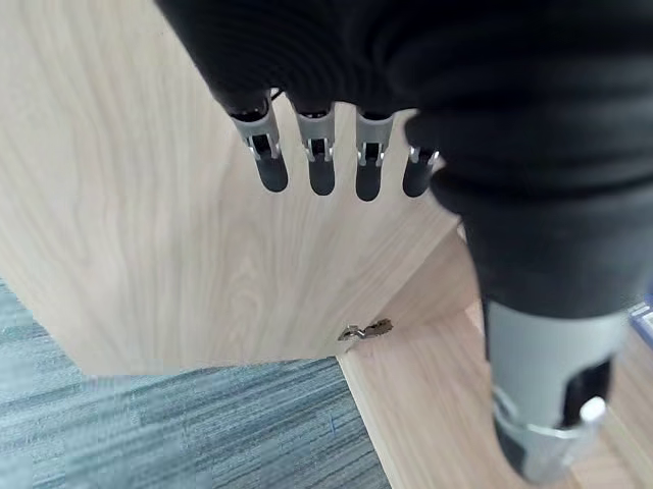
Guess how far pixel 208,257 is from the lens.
0.327 metres.

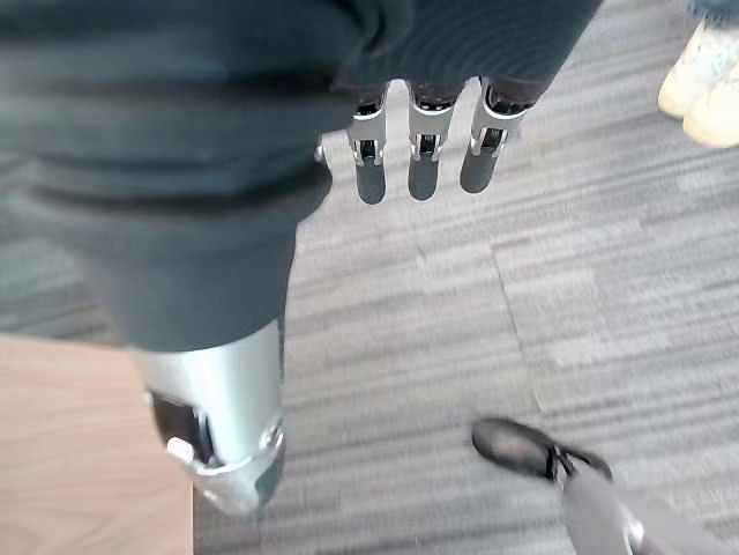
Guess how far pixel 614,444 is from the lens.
0.490 metres.

